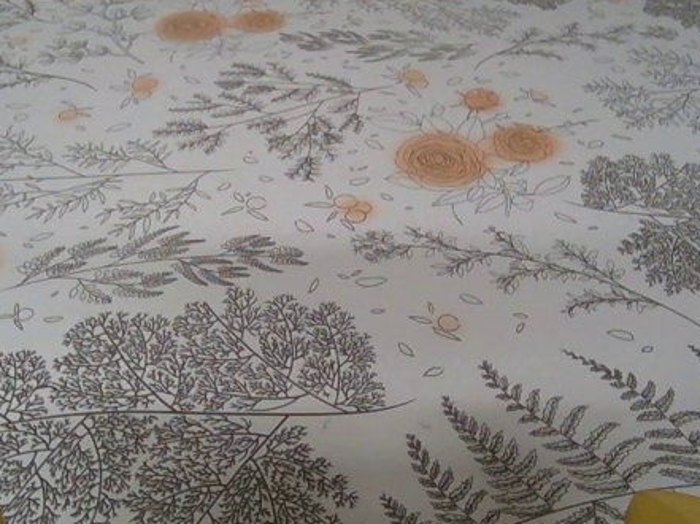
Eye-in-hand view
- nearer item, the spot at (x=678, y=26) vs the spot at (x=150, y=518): the spot at (x=150, y=518)
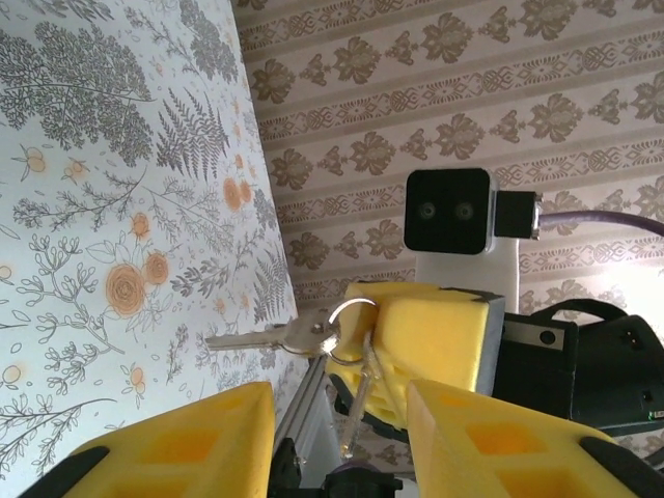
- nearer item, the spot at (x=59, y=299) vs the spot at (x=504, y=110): the spot at (x=59, y=299)
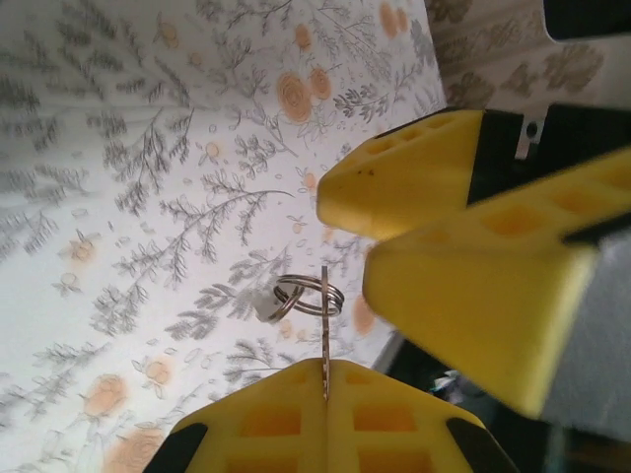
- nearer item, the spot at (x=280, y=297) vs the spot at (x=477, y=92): the spot at (x=280, y=297)
